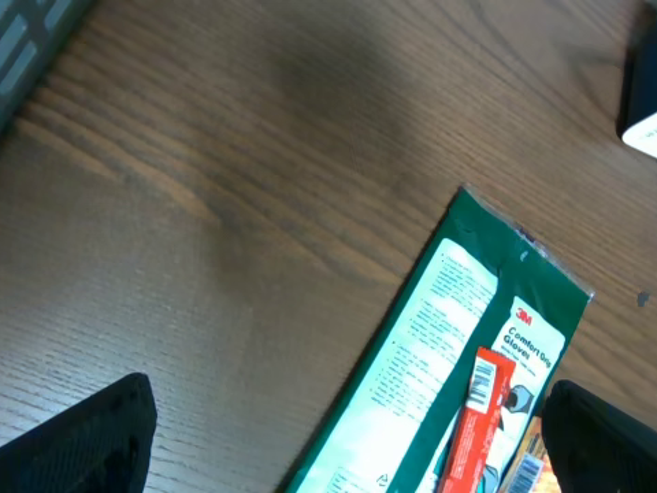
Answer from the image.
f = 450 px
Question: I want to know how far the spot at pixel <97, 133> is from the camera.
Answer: The depth is 10.1 inches.

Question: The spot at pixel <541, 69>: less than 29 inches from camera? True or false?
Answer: True.

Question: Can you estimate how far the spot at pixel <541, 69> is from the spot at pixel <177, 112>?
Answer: About 11.3 inches, straight-line.

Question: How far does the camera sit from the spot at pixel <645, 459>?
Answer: The depth is 2.4 inches.

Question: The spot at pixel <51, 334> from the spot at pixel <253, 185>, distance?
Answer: They're about 5.4 inches apart.

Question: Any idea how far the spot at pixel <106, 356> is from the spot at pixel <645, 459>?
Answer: About 9.9 inches.

